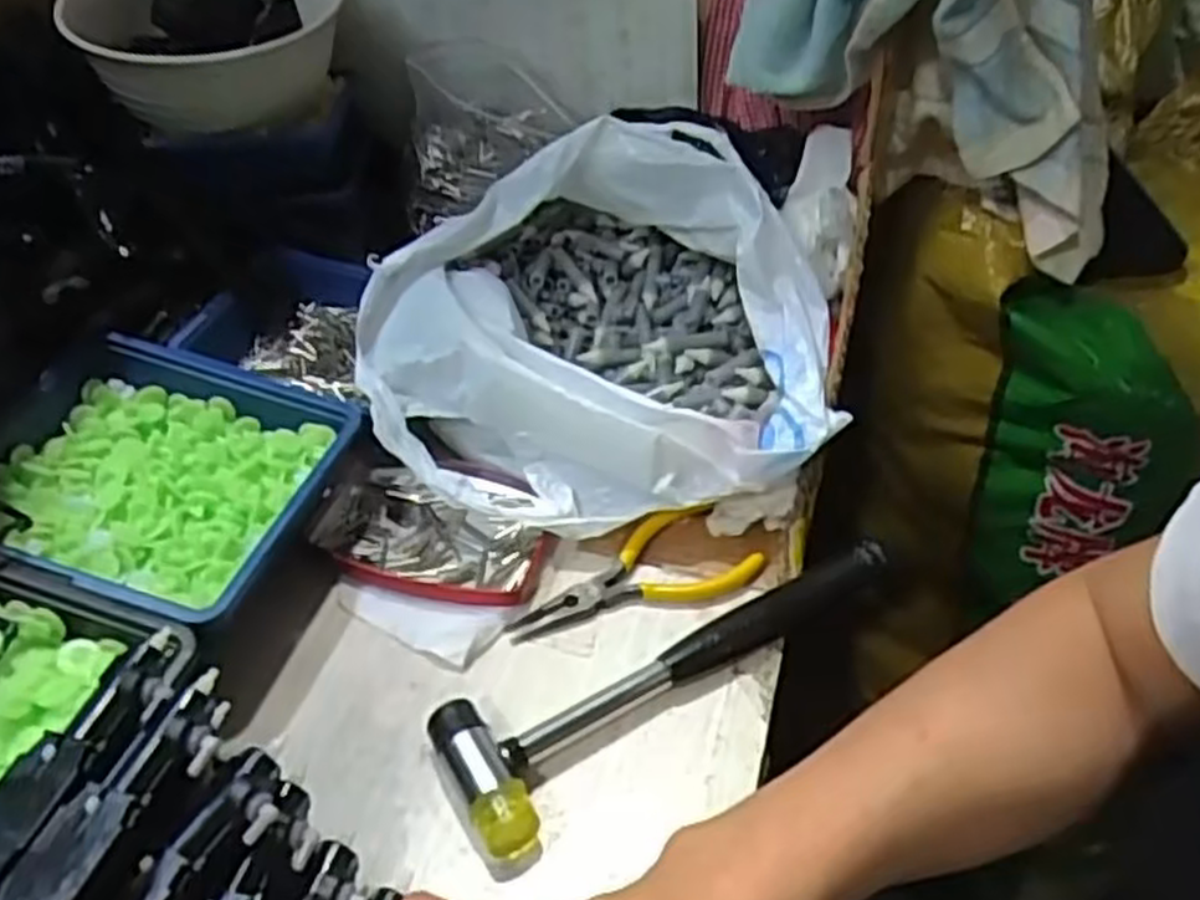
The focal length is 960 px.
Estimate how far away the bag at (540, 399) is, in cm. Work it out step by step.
Opposite edges: (356, 327), (830, 327)
True size across the line of sight ≈ 26.6 cm
Apparent size = 830 - 356 = 474 px
Depth = focal length * true size / apparent size = 960 * 26.6 / 474 = 53.9 cm
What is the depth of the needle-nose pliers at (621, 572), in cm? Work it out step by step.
Opposite edges: (508, 625), (764, 570)
True size across the line of sight ≈ 12.8 cm
Apparent size = sqrt((764 - 508)^2 + (625 - 570)^2) = 262 px
Depth = focal length * true size / apparent size = 960 * 12.8 / 262 = 46.9 cm
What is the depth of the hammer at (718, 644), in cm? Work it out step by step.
Opposite edges: (430, 742), (886, 569)
True size across the line of sight ≈ 22.0 cm
Apparent size = sqrt((886 - 430)^2 + (742 - 569)^2) = 488 px
Depth = focal length * true size / apparent size = 960 * 22.0 / 488 = 43.3 cm
